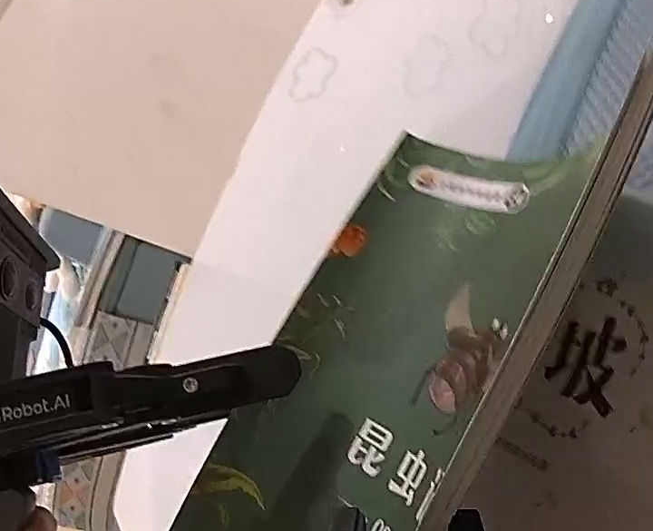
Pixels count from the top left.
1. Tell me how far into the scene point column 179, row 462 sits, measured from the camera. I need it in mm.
455
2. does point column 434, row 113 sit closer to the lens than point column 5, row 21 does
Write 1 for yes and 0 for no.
1
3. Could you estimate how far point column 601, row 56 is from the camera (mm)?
241
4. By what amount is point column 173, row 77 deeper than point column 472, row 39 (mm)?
931
